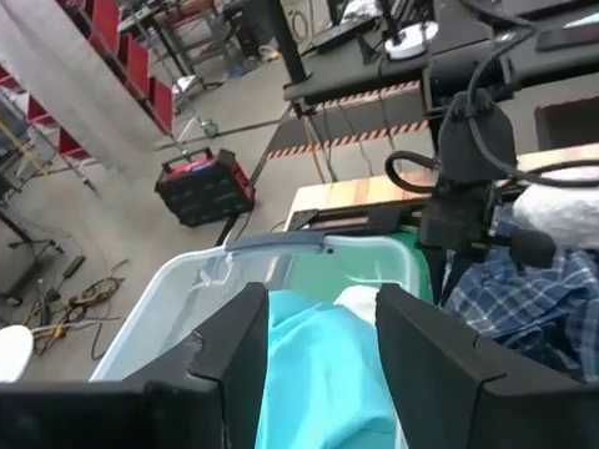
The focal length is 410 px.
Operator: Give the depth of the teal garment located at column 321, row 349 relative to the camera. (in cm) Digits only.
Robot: 39.7
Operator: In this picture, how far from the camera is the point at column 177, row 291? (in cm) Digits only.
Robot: 52.5
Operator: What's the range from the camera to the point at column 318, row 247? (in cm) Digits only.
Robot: 44.7
